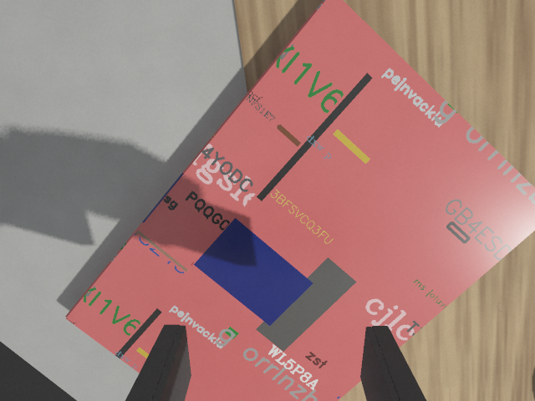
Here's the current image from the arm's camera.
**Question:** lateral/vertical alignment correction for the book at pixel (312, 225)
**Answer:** To center the book at pixel (312, 225) on the tool axis, the gripper moves 1.8 cm to the right and 2.5 cm up.

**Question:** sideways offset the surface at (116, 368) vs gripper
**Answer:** Compared with the fingertips, the surface at (116, 368) sits off to the side by 9.3 cm to the left.

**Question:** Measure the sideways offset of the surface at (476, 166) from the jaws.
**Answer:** The lateral offset of the surface at (476, 166) from the gripper fingertips is 9.0 cm to the right.

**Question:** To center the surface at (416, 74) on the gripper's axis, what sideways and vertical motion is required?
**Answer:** For a straight-on approach to the surface at (416, 74), shift the end effector 6.0 cm to the right and 9.3 cm up.

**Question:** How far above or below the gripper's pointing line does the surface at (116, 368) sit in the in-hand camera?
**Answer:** On the wrist cam picture, the surface at (116, 368) is away from where the fingers aim, vertically, by 7.0 cm down.

